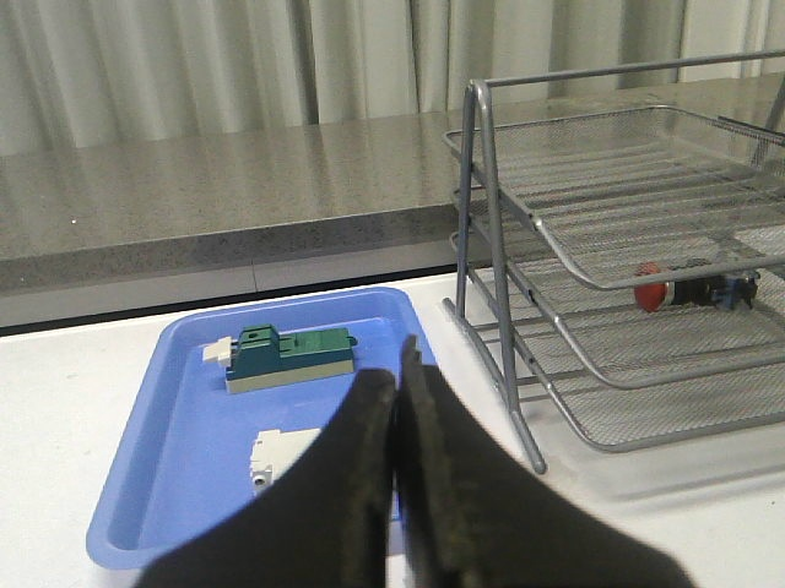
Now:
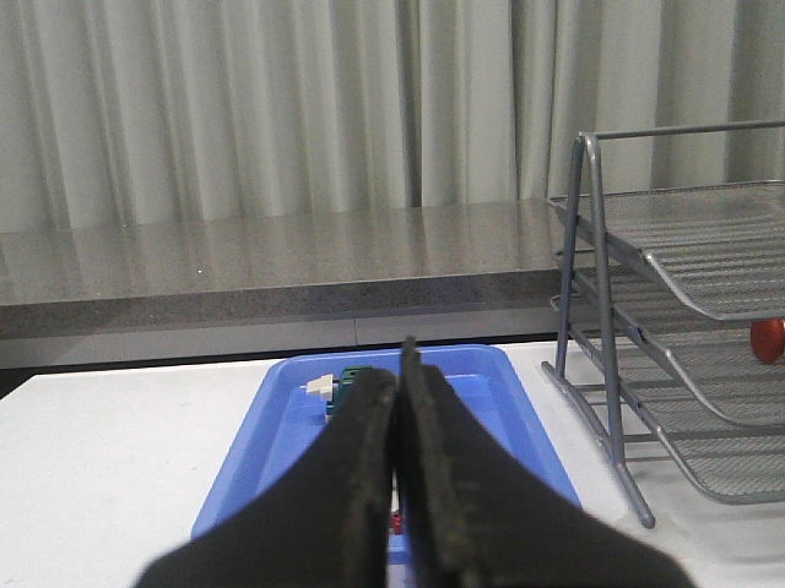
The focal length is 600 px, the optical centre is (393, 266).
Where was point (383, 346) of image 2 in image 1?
[283, 291]
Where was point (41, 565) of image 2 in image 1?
out of view
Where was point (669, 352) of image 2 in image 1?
[557, 318]
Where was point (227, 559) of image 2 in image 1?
on the gripper
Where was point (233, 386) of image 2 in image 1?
[123, 351]
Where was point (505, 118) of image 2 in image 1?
[402, 24]
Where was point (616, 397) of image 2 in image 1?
[510, 348]
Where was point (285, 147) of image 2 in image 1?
[160, 61]
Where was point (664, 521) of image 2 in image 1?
[555, 464]
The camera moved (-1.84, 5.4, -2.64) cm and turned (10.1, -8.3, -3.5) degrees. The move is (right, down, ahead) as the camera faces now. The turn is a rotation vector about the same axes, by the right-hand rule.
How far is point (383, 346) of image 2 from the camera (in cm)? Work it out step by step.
Match in image 1: (283, 291)
Lens distortion: small
With the camera's turn undone = (283, 291) rotated by (-10.1, 8.3, 3.5) degrees = (365, 393)
Parallax in y = 393 - 346 = 47 px
Pixels from centre = 393 - 266 = 127 px
Depth = (focal length * move down - pixels from centre * move ahead) / parallax = (600 * 5.4 - 127 * (-2.64)) / 47 = (3240 - (-335.28)) / 47 = 3575.28 / 47 = 76.1 cm
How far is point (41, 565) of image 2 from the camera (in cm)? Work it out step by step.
Match in image 1: out of view, so can't triangulate
Estimated depth: about 42.5 cm
